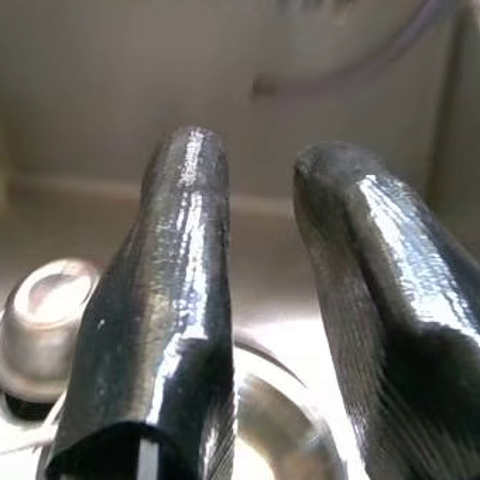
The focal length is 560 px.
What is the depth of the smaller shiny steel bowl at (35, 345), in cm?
39.8
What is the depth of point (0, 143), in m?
0.55
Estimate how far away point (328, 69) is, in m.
0.42
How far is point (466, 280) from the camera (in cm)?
6.1
